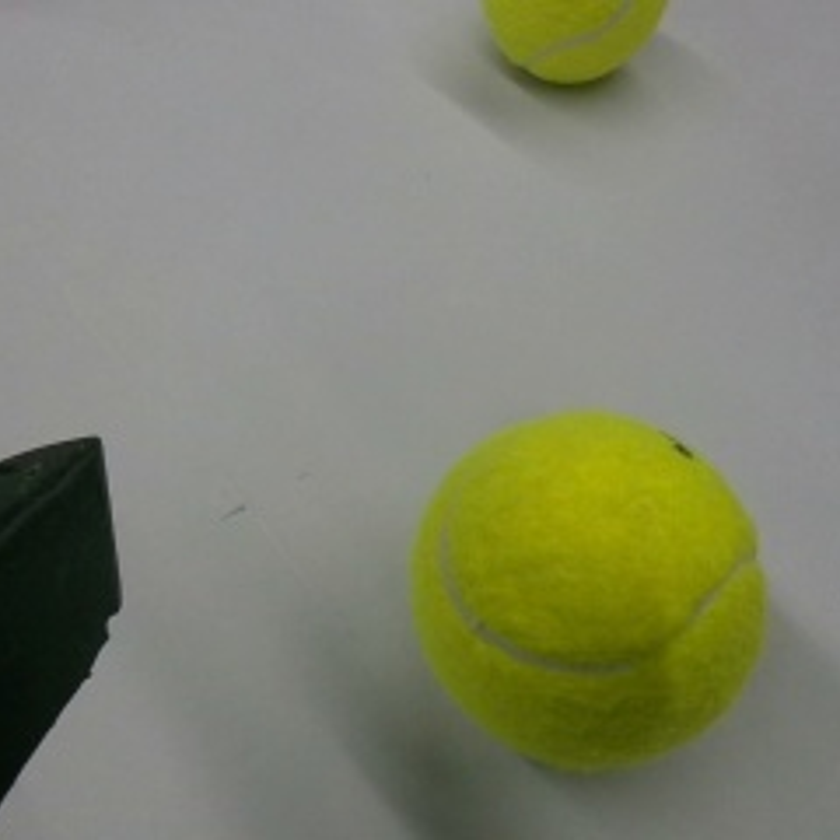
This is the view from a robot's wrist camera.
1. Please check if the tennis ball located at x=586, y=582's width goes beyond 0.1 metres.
No.
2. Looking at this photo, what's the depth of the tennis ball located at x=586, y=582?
The tennis ball located at x=586, y=582 sits about 0.12 metres away.
